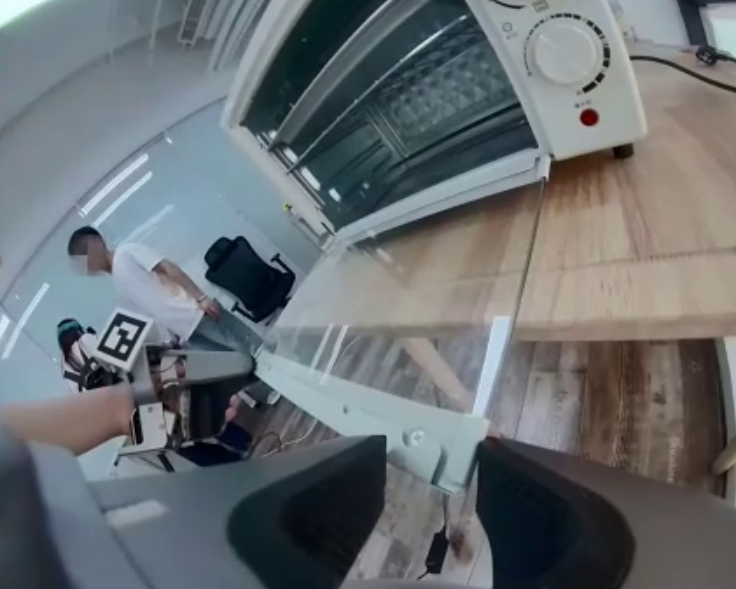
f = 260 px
Q1. How much distance separates the camera from pixel (x=570, y=427)? Use cm.
A1. Somewhere near 55 centimetres.

Q2. Order pixel (x=254, y=282) and pixel (x=263, y=451) by distance to the camera: which is closest?
A2. Pixel (x=263, y=451) is closer.

Q3. What distance is pixel (x=663, y=332) from the camera at? Use cm.
A3. Maybe 6 centimetres.

Q4. What's the range from the camera to pixel (x=261, y=229)? Use cm.
A4. 279 centimetres, roughly.

Q5. Distance of pixel (x=624, y=390) from the lens? Use cm.
A5. It's 49 centimetres away.

Q6. Please compute the straight-line distance between pixel (x=624, y=390) and pixel (x=256, y=392). Use cm.
A6. About 258 centimetres, straight-line.

Q7. How far from pixel (x=254, y=282) is pixel (x=570, y=427)? Use cm.
A7. About 252 centimetres.

